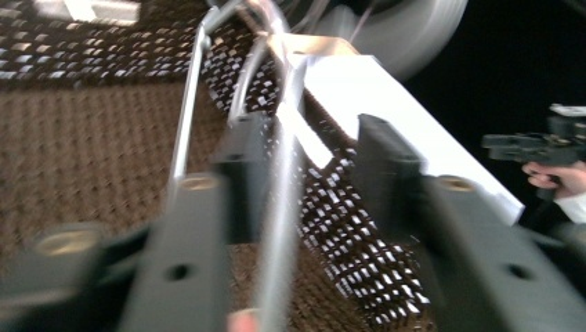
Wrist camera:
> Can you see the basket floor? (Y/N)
Y.
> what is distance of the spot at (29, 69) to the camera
27.6 centimetres.
